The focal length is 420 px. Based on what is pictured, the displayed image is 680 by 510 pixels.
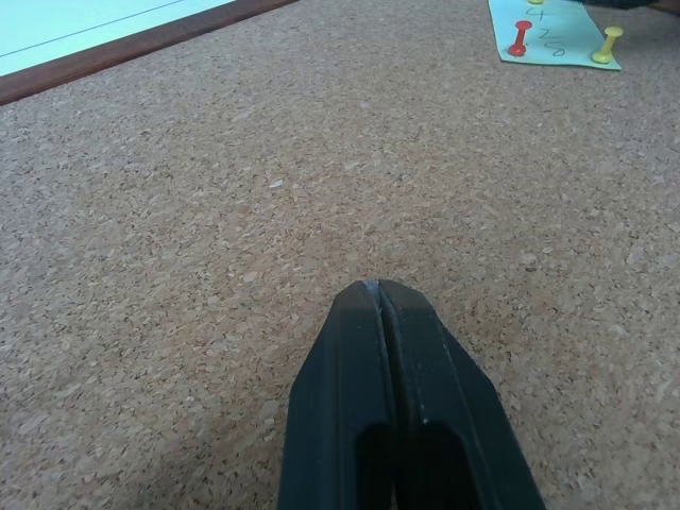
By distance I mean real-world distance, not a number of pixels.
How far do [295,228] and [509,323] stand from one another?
0.063 m

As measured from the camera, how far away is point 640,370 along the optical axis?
97 mm

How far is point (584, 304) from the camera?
0.351 ft

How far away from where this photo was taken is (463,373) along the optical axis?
71mm

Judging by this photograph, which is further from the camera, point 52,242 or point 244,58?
point 244,58

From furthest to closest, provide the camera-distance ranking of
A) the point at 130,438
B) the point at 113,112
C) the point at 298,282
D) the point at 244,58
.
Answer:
1. the point at 244,58
2. the point at 113,112
3. the point at 298,282
4. the point at 130,438

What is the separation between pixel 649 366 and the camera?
3.82 inches

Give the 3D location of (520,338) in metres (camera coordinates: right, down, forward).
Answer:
(0.044, 0.019, 0.101)

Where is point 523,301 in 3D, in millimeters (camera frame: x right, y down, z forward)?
(47, 11, 107)

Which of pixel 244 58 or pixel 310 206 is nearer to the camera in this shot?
pixel 310 206

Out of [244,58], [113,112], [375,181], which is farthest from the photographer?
[244,58]

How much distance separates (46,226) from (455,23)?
19.4 cm

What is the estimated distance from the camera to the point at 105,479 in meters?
0.082

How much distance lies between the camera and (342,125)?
15.0 centimetres

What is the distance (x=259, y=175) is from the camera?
5.28 inches

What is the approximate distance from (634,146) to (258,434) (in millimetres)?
155

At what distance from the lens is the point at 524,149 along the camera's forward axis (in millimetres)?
144

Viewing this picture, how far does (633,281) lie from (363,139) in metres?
0.092

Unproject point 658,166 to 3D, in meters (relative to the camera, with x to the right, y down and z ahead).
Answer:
(0.108, -0.032, 0.139)

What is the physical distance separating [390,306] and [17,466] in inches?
3.24

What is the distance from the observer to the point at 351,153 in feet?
0.463

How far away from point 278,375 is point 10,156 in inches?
4.86

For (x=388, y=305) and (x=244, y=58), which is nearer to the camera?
(x=388, y=305)
